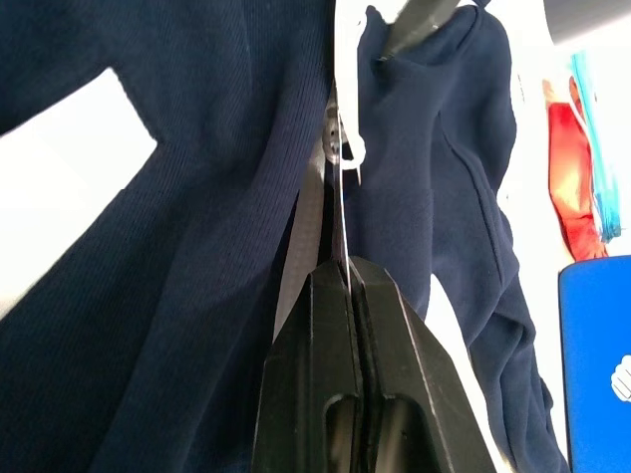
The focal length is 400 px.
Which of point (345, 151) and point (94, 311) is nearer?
point (94, 311)

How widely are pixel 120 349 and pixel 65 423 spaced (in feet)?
0.051

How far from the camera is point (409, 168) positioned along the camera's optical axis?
0.465 ft

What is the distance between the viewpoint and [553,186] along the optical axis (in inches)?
19.04

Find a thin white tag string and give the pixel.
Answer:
(341, 213)

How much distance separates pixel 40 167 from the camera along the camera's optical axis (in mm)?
73

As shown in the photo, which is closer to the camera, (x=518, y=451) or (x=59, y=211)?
(x=59, y=211)

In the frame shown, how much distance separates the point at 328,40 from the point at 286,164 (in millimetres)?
42

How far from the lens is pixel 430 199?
13.9cm

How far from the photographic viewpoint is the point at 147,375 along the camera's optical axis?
75 millimetres

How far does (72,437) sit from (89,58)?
7.3 cm

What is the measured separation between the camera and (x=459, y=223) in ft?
0.676

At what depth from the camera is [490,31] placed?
8.55 inches

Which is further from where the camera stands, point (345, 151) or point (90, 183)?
point (345, 151)

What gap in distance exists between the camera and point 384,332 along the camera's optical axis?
0.065 metres

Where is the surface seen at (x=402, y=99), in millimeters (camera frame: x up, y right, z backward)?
(57, 36, -161)

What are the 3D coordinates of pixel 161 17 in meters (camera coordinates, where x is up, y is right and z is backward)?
(0.051, -0.036, -0.090)

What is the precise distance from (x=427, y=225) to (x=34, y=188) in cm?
10.9
